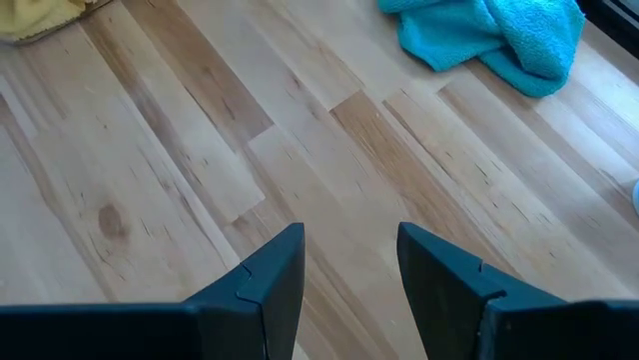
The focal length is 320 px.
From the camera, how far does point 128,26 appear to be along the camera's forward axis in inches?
12.29

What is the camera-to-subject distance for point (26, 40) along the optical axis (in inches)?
11.82

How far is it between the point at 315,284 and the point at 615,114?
312 mm

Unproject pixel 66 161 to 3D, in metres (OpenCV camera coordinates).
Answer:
(-0.218, -0.016, 0.270)

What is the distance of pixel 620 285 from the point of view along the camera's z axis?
0.25 metres

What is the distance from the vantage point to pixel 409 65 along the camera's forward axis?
1.004 ft

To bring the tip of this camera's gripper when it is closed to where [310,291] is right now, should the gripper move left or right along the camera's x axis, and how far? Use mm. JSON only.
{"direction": "left", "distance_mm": 22}

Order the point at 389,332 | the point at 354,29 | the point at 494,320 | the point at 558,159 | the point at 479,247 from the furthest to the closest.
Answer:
the point at 354,29
the point at 558,159
the point at 479,247
the point at 389,332
the point at 494,320

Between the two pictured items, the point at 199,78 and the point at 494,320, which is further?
the point at 199,78

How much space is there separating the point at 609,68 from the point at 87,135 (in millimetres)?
486

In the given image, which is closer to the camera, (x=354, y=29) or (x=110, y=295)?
(x=110, y=295)

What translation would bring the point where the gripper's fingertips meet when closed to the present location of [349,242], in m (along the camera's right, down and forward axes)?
(0.009, 0.030, 0.147)

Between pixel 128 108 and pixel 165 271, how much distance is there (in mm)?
149

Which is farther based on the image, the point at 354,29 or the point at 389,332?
the point at 354,29

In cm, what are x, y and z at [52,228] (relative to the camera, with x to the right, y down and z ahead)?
(-21.6, 3.8, 25.3)

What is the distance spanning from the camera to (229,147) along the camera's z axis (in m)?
0.28

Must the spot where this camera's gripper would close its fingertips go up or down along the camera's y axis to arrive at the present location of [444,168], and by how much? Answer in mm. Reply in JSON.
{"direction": "up", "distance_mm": 29}

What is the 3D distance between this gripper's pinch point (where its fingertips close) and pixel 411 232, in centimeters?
2.1

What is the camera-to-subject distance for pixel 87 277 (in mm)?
243

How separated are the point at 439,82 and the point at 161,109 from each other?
0.26 metres

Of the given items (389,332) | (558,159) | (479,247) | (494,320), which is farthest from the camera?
(558,159)

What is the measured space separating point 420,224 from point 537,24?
20.8 centimetres

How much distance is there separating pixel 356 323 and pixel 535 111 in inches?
9.67

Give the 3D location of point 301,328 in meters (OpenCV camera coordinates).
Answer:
(-0.018, 0.108, 0.236)

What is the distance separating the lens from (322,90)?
29.6cm

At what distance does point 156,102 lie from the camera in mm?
288

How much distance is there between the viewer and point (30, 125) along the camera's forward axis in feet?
0.91
